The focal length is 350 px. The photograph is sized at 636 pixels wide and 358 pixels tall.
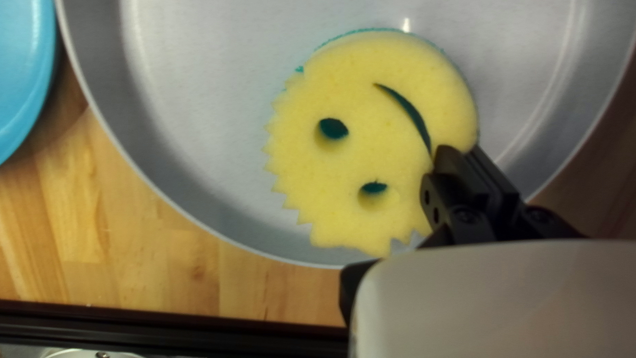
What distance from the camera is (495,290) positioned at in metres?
0.069

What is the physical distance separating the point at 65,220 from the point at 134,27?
13.2cm

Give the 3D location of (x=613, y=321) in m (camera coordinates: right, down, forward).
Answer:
(0.053, 0.026, 0.062)

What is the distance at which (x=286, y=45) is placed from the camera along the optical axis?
0.175 metres

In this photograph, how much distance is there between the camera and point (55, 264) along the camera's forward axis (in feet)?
0.775

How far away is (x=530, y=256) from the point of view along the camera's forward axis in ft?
0.249

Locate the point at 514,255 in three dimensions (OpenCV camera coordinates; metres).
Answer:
(0.043, 0.017, 0.076)

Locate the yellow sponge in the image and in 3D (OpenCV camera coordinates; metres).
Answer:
(364, 152), at (0.021, -0.010, 0.151)

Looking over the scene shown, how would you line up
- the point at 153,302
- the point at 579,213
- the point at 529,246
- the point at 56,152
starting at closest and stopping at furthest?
1. the point at 529,246
2. the point at 56,152
3. the point at 579,213
4. the point at 153,302

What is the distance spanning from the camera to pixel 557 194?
0.718 feet

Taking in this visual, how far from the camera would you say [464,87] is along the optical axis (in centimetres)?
13.9

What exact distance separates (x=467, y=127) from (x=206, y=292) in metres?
0.202

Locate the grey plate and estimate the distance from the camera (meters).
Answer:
[198, 119], 0.191 meters

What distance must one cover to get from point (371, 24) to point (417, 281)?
13.9 cm

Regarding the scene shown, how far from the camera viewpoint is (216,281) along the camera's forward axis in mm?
245

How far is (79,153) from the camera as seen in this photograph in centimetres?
20.1

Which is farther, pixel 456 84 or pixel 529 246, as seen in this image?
pixel 456 84

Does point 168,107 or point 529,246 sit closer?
point 529,246

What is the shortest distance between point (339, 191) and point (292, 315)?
0.468ft
